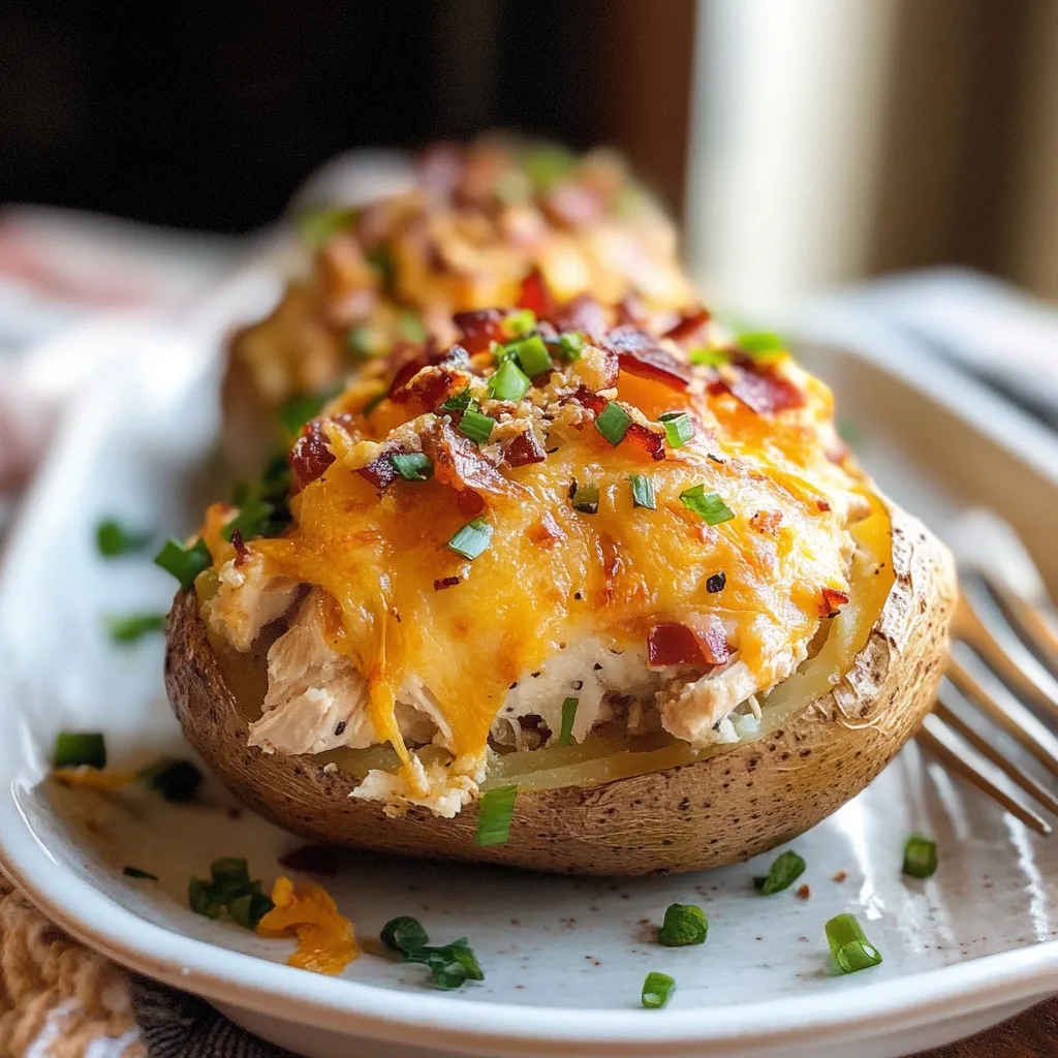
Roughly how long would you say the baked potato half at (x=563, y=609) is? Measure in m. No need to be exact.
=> 0.10
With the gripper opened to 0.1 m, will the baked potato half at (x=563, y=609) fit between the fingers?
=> Yes.
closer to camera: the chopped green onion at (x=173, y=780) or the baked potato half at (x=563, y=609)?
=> baked potato half
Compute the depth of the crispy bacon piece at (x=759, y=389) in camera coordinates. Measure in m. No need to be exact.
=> 0.29
